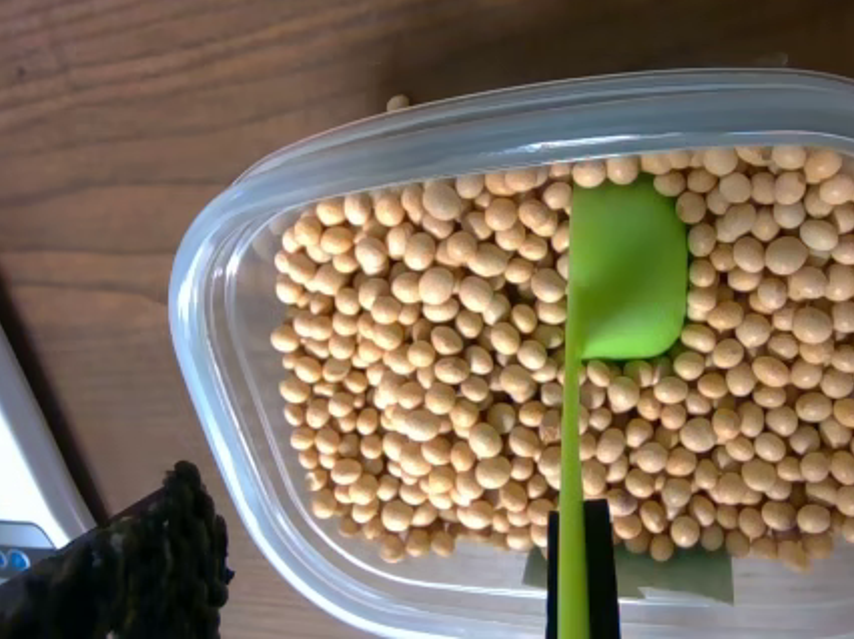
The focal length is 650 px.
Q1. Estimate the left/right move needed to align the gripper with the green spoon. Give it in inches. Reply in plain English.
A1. It comes to 0.9 inches right.

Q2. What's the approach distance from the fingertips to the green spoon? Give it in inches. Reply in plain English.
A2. Roughly 1.9 inches ahead of the tips.

